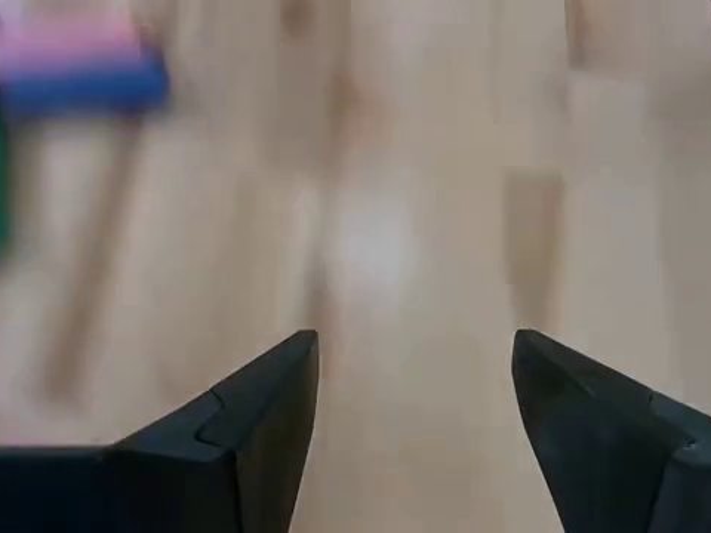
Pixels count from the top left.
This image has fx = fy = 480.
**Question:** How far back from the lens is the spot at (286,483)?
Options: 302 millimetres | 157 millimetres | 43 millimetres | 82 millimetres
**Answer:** 82 millimetres

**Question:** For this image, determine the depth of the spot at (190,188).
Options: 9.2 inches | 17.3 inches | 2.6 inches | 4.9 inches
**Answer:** 9.2 inches

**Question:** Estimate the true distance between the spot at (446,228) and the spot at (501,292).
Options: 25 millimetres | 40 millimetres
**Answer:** 40 millimetres

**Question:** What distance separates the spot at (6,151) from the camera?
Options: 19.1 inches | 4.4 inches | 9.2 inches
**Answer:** 9.2 inches

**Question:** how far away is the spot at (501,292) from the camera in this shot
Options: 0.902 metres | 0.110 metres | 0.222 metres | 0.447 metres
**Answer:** 0.222 metres

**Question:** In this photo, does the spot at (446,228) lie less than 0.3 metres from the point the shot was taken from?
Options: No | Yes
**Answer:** Yes

